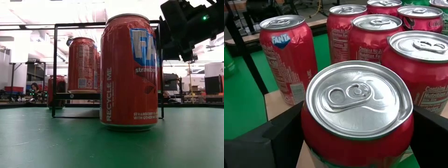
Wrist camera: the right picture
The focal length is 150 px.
Prompt: from the fingertips, is the red can at (357, 110) under 3.3 inches away
Reply YES or NO.
Response: YES

